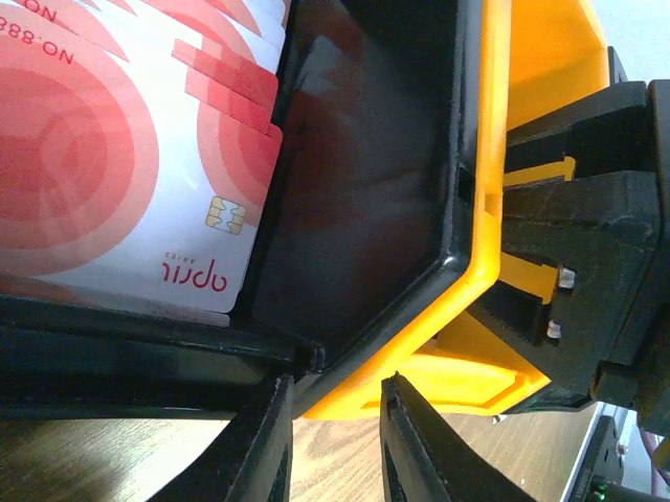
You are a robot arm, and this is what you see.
| farther from viewpoint point (447, 280) vs point (584, 358) | point (584, 358) |
| point (220, 205) depth (from camera) | 114 millimetres |
| point (563, 314) depth estimate | 105 millimetres |
| closer to camera (point (647, 43) vs point (105, 170)) | point (105, 170) |
